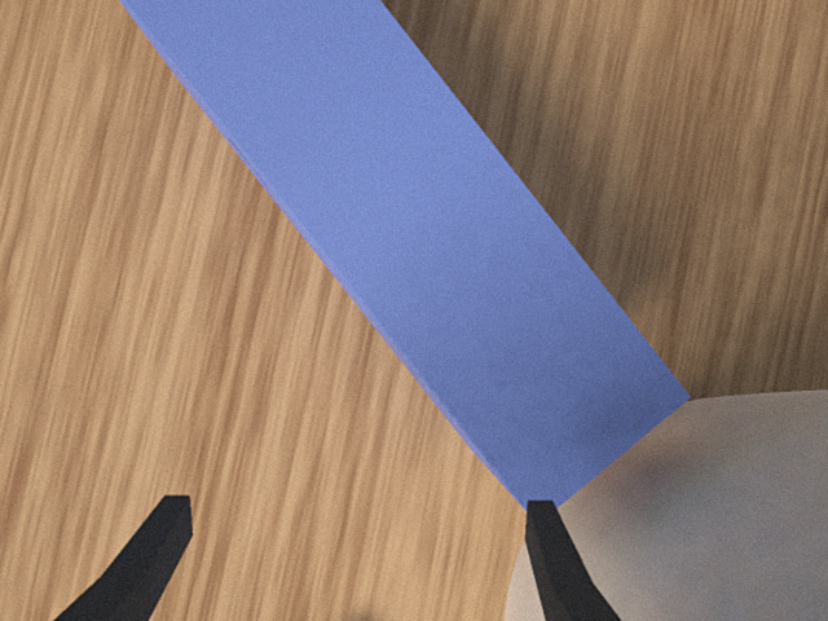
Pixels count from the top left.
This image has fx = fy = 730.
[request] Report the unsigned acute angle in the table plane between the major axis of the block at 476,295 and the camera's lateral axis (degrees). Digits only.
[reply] 52
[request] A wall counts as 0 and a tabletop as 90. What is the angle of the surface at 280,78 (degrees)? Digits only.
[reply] 90
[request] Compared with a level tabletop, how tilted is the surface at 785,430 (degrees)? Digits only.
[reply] 85
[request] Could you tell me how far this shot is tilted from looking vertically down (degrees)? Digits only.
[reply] 4
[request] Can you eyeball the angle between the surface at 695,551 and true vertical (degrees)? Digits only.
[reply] 4
